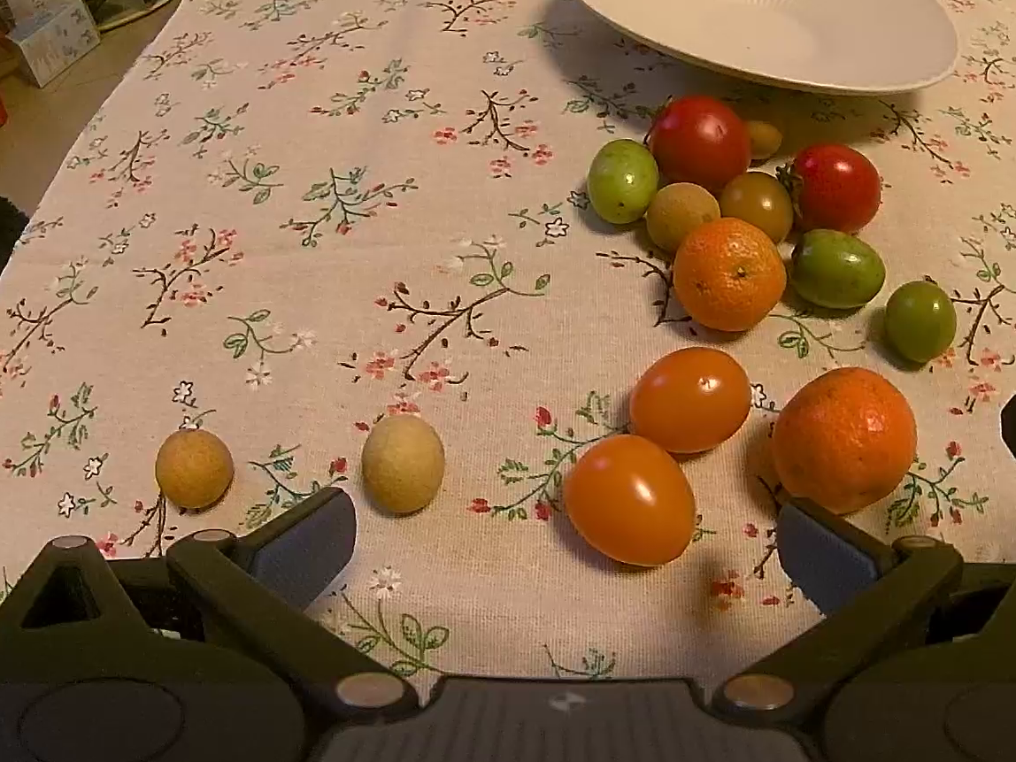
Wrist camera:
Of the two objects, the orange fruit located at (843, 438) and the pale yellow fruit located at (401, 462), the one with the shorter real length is the pale yellow fruit.
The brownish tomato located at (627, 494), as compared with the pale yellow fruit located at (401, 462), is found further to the right in the image.
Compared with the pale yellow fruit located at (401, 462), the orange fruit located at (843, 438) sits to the right in the photo.
